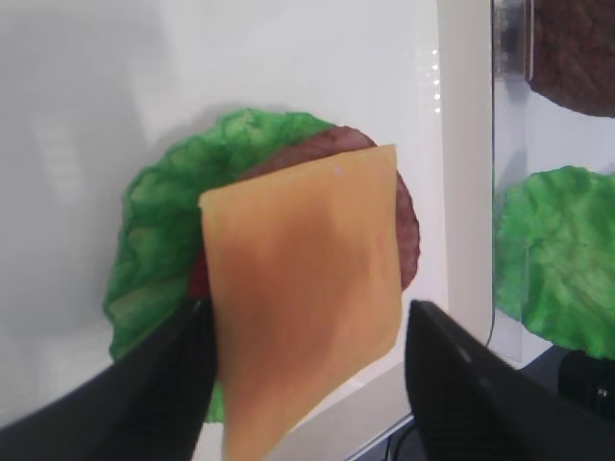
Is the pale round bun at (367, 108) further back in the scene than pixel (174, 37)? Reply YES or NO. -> Not in view
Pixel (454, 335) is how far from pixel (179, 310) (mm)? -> 61
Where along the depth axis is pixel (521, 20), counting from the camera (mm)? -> 252
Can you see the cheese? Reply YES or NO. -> YES
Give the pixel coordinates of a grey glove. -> Grey glove not visible
